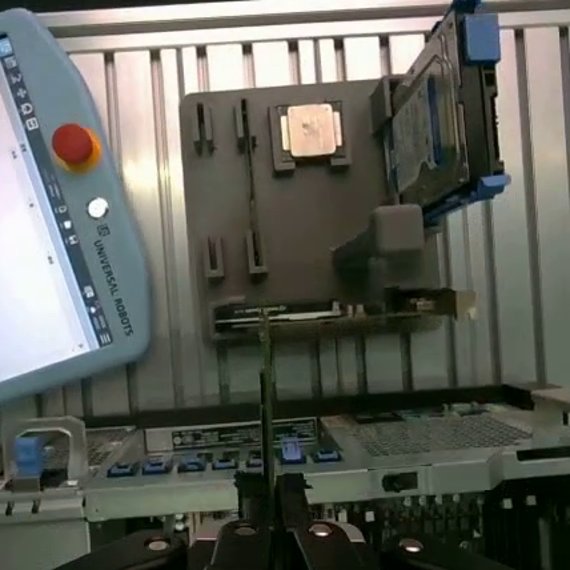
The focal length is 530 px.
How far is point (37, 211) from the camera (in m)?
0.420
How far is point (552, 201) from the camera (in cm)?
46.0
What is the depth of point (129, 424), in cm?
44.6
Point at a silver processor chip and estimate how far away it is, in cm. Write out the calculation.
Location: (310, 127)
Edges: (281, 130), (341, 130)
Apparent size = 341 - 281 = 60 px
Real size ≈ 5.0 cm
Depth = focal length * real size / apparent size = 530 * 5.0 / 60 = 44.2 cm
